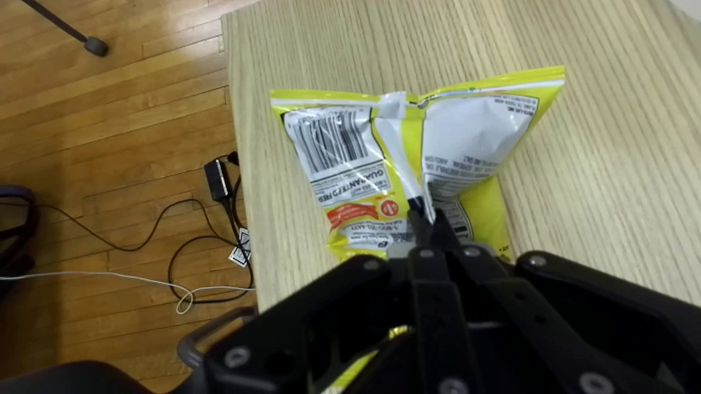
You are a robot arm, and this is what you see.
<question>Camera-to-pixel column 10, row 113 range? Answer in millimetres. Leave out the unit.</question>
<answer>1205</answer>
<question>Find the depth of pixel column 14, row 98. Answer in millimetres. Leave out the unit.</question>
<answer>1215</answer>
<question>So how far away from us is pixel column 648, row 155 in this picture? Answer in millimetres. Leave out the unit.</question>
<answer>212</answer>
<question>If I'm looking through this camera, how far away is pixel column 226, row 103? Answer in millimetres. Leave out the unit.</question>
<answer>1049</answer>
